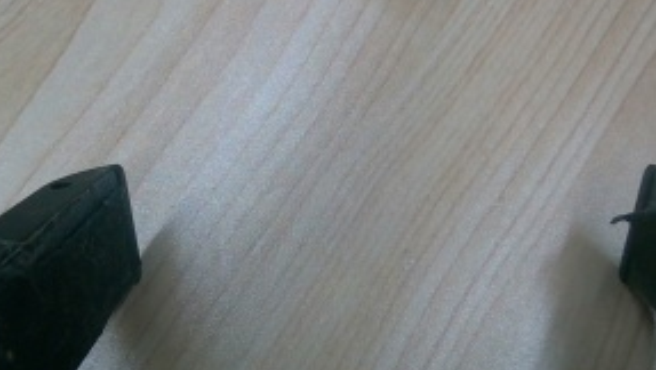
Prompt: From this vantage point, how far off is pixel column 170, row 62?
A. 40.5 centimetres
B. 21.6 centimetres
C. 11.6 centimetres
Response: C. 11.6 centimetres

Prompt: Could you tell me how far apart pixel column 529, row 183 and pixel column 113, row 266 really are?
A. 8.0 centimetres
B. 4.6 centimetres
Response: A. 8.0 centimetres

Prompt: Is pixel column 197, row 318 more than 20 centimetres from where the picture was taken?
A. Yes
B. No
Response: B. No

Prompt: Find the depth of pixel column 529, row 183.
A. 14.9 centimetres
B. 7.0 centimetres
C. 10.2 centimetres
Response: C. 10.2 centimetres

Prompt: How far into the scene is pixel column 83, row 323, counting from the camera?
A. 7.0 centimetres
B. 11.5 centimetres
Response: A. 7.0 centimetres

Prompt: Which is nearer in depth, pixel column 554, row 1 or pixel column 298, row 295?
A. pixel column 298, row 295
B. pixel column 554, row 1
Response: A. pixel column 298, row 295

